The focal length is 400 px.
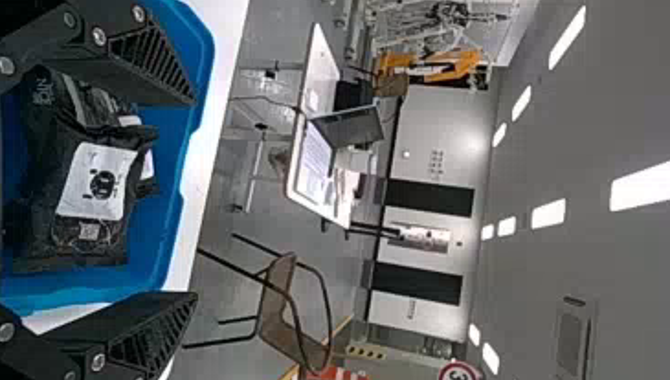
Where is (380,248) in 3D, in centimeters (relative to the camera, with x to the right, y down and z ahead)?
(103.9, 134.0, 907.6)

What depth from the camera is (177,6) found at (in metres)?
0.436

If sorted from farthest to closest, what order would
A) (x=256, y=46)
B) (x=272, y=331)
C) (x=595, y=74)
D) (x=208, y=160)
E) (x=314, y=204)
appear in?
(x=595, y=74) → (x=256, y=46) → (x=272, y=331) → (x=314, y=204) → (x=208, y=160)

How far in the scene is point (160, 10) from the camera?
42.7cm

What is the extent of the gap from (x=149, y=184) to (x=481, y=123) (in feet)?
28.910

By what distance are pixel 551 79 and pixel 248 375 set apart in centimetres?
578.1

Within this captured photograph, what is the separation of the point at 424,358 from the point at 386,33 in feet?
19.377

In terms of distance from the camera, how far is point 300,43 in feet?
10.535

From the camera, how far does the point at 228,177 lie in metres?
2.316

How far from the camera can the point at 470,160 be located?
28.151 ft

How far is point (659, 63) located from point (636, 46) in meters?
0.538

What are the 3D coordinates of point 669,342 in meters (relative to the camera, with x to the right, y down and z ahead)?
(2.105, 0.962, 2.481)

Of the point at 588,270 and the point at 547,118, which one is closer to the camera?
the point at 588,270

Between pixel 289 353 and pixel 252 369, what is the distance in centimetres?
137.7

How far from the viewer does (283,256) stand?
2086 millimetres

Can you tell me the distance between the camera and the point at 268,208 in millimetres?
3026

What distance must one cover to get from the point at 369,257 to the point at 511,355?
3.875m

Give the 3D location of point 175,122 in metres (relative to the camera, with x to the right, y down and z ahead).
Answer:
(-0.193, -0.082, 0.482)

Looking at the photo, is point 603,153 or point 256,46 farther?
point 603,153

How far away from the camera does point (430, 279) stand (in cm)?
892.3

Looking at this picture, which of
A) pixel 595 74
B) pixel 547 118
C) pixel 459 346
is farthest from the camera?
pixel 459 346

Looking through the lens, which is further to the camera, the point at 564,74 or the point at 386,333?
the point at 386,333

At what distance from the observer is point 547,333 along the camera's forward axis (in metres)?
4.482
